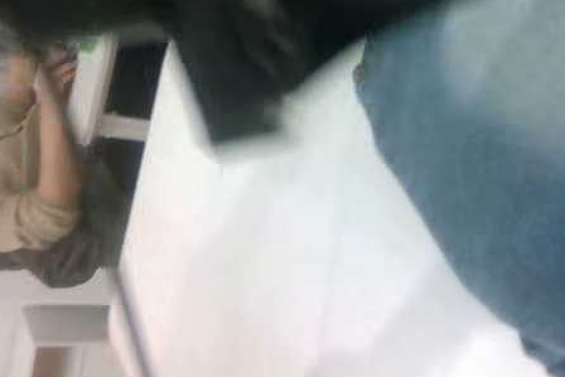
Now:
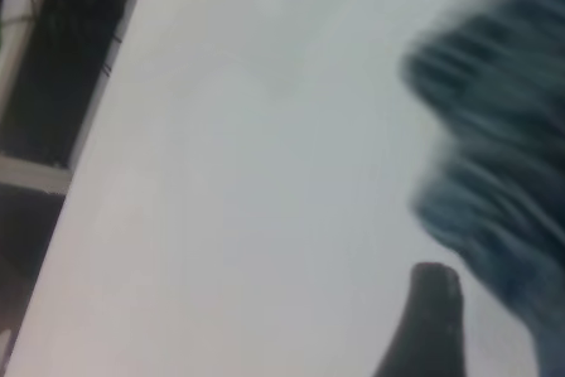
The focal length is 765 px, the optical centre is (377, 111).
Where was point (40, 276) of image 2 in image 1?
[142, 190]
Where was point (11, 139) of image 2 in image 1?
[124, 98]
